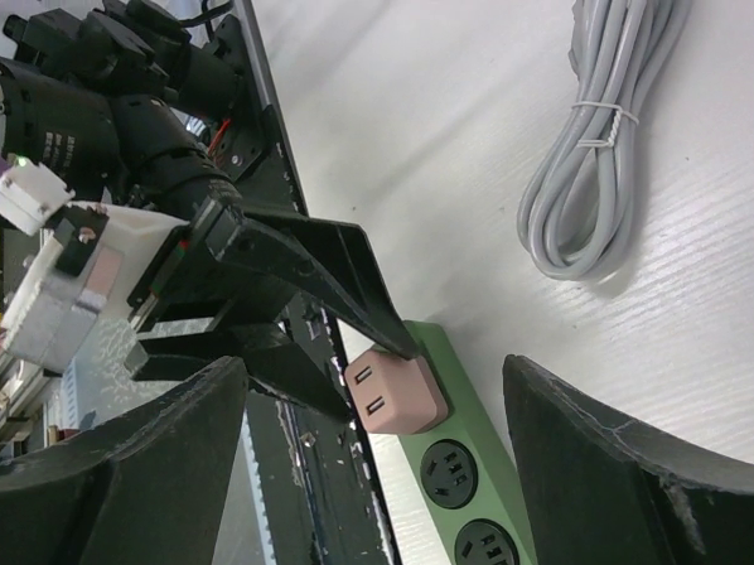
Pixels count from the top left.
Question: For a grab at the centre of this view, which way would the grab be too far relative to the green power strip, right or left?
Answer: left

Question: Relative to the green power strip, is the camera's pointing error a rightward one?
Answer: no

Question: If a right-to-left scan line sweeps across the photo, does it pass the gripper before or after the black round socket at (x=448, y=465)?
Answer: after

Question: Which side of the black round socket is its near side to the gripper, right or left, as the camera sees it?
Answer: left

